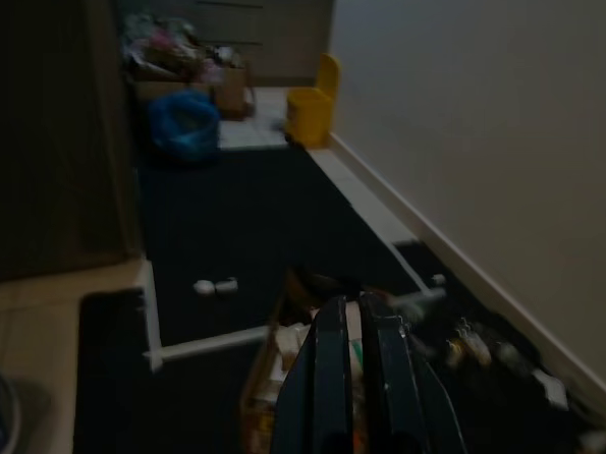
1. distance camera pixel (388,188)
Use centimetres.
142.8 cm, roughly.
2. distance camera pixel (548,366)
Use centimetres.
99.9 cm, roughly.
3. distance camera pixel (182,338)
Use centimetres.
92.4 cm, roughly.
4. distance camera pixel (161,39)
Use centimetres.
150.3 cm, roughly.
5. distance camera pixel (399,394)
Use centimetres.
7.6 cm, roughly.
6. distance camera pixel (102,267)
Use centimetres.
106.4 cm, roughly.
